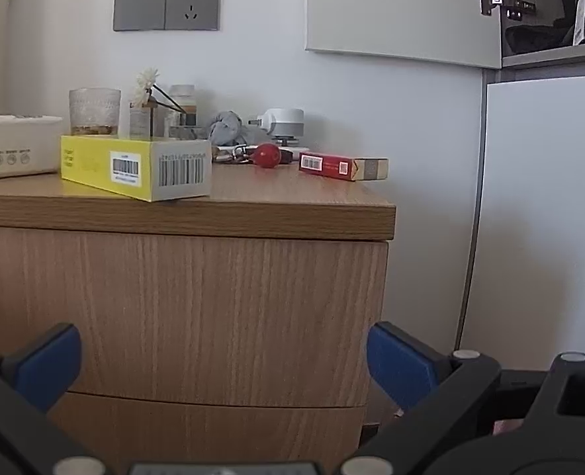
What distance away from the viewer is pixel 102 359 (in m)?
0.36

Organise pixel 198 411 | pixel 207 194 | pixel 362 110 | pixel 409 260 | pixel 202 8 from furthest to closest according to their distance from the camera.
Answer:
pixel 409 260, pixel 362 110, pixel 202 8, pixel 198 411, pixel 207 194

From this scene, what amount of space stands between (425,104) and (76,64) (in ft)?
1.91

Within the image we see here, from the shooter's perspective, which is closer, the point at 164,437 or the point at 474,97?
the point at 164,437

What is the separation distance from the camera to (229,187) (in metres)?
0.39

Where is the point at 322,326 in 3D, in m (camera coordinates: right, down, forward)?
(0.023, 0.066, 0.364)

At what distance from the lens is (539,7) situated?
2.429 feet

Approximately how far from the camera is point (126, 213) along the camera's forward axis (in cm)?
32.5

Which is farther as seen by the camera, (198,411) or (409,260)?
(409,260)

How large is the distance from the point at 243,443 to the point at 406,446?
35.3 cm

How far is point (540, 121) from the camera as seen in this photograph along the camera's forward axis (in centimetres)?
63.1

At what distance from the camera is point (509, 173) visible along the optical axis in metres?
0.73

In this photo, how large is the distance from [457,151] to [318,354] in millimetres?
571

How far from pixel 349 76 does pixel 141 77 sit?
332 millimetres

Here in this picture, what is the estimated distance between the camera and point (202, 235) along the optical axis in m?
0.34

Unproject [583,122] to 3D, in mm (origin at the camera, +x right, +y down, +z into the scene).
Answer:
(376, -137, 537)

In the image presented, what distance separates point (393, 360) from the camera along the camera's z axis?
11.9 centimetres

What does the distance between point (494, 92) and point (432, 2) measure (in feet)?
0.60

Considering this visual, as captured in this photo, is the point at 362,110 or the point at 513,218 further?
the point at 362,110

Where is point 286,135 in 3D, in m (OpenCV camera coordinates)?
(-0.007, -0.150, 0.715)

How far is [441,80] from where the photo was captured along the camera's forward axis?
78.2 centimetres

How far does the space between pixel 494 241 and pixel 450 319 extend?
189mm

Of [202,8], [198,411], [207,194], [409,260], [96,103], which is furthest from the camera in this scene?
[409,260]
